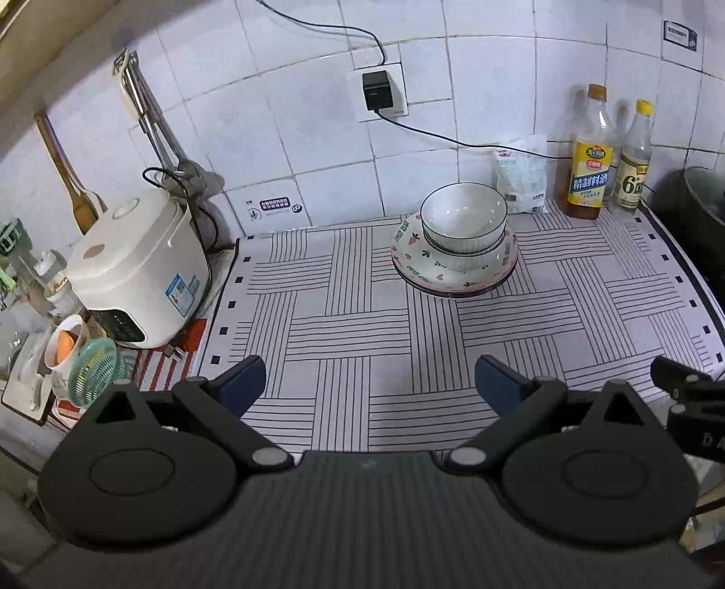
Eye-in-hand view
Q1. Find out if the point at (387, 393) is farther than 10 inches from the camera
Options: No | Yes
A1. Yes

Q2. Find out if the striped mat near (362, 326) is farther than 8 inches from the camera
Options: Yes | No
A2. Yes

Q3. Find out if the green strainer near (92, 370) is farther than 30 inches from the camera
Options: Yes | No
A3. No

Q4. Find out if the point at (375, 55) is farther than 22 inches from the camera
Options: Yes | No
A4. No

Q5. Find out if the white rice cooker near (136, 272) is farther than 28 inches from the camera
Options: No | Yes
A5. No

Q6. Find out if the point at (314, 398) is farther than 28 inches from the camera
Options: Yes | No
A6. No

